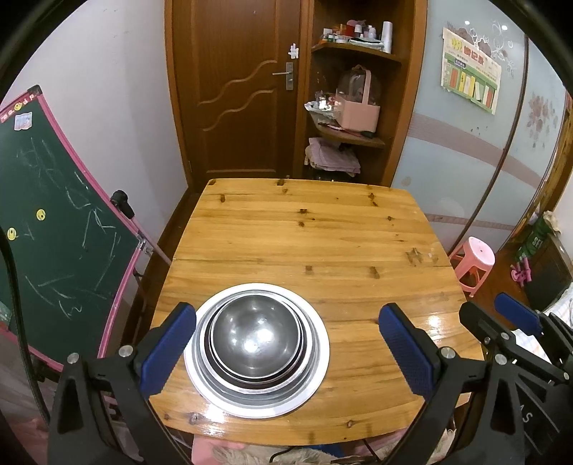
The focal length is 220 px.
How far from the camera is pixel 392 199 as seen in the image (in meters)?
0.613

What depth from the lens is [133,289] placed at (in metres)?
0.940

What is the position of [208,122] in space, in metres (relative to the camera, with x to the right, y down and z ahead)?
(-0.528, -0.835, 1.293)

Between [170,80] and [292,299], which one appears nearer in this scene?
[292,299]

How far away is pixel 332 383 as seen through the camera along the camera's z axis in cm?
28.2

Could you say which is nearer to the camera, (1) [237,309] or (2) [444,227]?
(1) [237,309]

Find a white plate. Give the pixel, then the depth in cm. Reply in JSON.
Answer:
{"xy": [314, 378], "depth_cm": 27.2}

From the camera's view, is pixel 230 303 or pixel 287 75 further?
pixel 287 75

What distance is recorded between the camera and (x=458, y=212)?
1039 millimetres

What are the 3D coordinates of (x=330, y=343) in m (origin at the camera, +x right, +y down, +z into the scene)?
(0.074, 0.163, 0.328)

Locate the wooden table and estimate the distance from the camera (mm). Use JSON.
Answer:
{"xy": [321, 243], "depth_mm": 479}

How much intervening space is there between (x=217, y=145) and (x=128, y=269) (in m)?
1.177

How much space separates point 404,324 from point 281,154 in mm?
1571

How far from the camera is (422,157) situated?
81.4 cm

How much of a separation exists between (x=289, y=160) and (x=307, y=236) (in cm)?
119.9

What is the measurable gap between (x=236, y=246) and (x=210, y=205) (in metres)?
0.173

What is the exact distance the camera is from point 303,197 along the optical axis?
591 millimetres

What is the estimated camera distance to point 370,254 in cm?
45.9

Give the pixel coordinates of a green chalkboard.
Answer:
(54,250)

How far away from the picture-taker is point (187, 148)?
1435 millimetres
